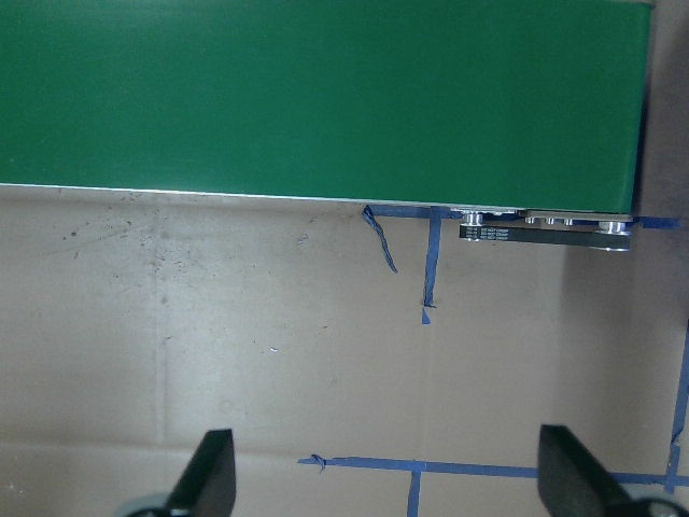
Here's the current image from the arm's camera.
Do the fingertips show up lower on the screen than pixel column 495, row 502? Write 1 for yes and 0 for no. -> 0
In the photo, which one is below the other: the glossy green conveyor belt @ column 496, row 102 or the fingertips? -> the fingertips
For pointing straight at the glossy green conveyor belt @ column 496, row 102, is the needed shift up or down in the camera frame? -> up
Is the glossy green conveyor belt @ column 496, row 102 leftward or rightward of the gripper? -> right
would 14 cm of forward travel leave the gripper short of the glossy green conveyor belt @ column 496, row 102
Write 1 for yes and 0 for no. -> 1
